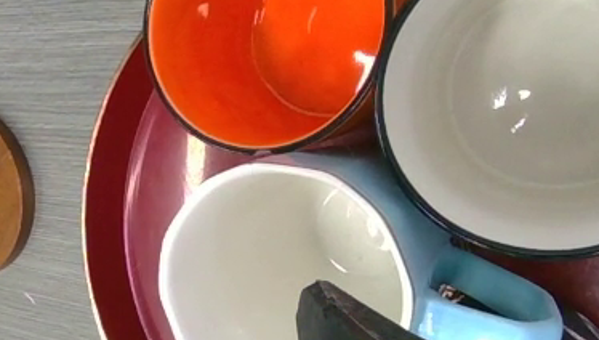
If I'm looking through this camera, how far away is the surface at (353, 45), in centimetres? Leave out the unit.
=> 30.8
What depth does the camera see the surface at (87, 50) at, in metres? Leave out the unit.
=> 0.365
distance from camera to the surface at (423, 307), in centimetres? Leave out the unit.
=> 20.9
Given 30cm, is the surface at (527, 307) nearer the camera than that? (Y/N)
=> Y
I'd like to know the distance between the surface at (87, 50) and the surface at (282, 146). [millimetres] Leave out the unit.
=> 178
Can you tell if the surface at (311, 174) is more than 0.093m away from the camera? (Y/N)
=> Y
